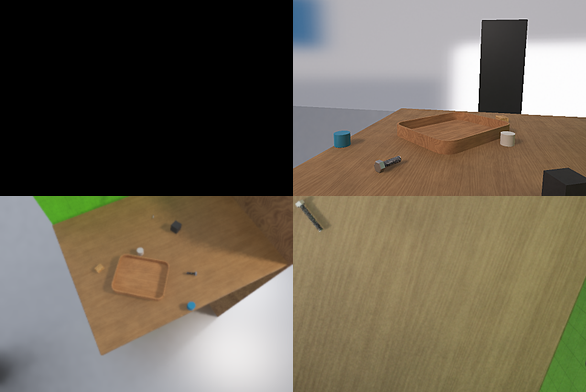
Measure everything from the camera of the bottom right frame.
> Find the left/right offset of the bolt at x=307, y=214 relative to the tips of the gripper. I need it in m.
left by 0.082 metres
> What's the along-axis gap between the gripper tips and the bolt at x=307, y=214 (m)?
0.106 metres
